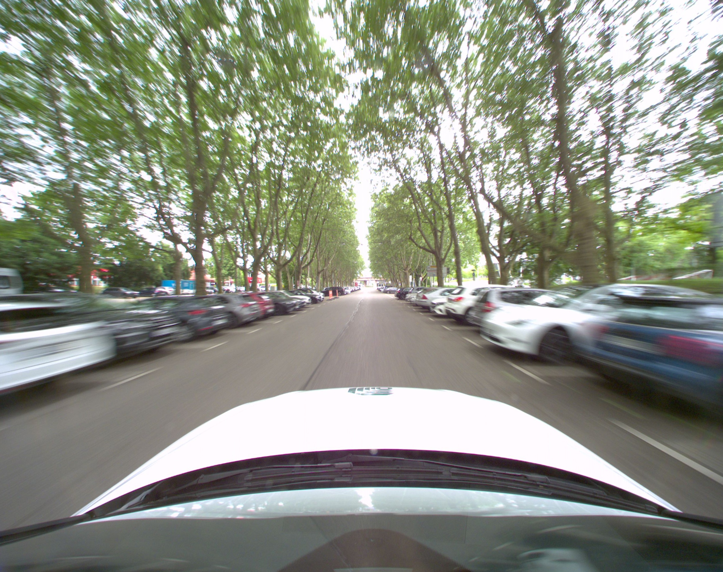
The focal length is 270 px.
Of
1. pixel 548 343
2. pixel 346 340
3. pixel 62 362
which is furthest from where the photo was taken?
pixel 346 340

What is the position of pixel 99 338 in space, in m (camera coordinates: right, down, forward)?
(-4.50, 0.90, 4.56)

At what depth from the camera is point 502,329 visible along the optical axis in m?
5.79

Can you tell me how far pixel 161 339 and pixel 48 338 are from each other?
2.58m

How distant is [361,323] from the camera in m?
10.7

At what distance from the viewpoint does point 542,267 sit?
23.5m

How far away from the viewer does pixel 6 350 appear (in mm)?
3392

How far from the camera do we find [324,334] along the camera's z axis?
854 cm

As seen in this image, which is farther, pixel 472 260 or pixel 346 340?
pixel 472 260

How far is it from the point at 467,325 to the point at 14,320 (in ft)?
35.5

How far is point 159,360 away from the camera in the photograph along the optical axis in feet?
19.1

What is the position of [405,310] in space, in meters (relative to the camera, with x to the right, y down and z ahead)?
(2.40, 1.59, 16.52)

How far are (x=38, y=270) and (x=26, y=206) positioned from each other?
20.2 m

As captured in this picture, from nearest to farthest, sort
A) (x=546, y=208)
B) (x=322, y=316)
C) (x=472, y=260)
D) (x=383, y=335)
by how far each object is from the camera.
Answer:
(x=383, y=335), (x=546, y=208), (x=322, y=316), (x=472, y=260)

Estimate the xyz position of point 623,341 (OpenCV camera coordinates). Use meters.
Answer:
(3.59, 0.79, 3.78)

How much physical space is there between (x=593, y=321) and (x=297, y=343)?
20.4ft

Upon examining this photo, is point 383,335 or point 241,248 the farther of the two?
point 241,248

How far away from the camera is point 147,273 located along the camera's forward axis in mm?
43081

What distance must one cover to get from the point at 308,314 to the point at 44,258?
3461cm

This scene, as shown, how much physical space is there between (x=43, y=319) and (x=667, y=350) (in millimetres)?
8289

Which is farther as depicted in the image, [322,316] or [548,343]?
[322,316]

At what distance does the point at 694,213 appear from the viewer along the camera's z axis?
2102 cm

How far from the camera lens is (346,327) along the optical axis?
32.3 ft
